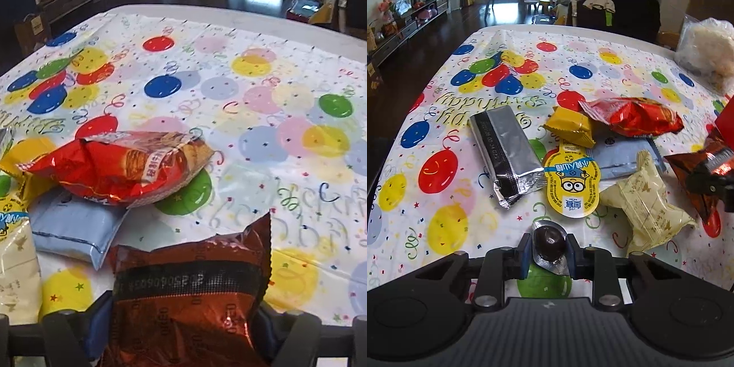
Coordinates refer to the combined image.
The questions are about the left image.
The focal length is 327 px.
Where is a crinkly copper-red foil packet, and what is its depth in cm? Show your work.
Pixel: (189, 296)
Edge pixels: (112, 308), (264, 293)
Span in pixels = √((264 - 112)² + (308 - 293)²) = 153 px
True span ≈ 5.9 cm
Distance = focal length × true span / span in pixels = 327 × 5.9 / 153 = 12.6 cm
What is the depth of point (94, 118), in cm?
29.2
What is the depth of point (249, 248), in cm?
12.9
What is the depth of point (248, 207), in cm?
22.4
